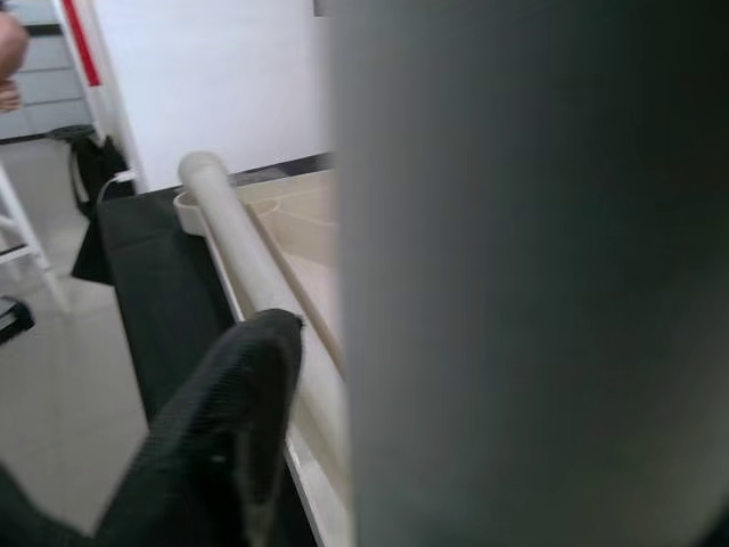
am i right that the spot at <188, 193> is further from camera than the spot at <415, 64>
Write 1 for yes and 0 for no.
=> 1
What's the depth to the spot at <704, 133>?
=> About 69 millimetres from the camera.
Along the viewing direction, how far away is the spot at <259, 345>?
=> I'd estimate 80 millimetres.
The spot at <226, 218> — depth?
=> The camera is 445 millimetres from the spot at <226, 218>.
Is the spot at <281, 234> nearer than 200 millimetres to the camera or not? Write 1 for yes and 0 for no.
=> 0
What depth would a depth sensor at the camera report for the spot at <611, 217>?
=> It's about 54 millimetres away.
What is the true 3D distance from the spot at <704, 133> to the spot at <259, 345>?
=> It's about 77 millimetres.
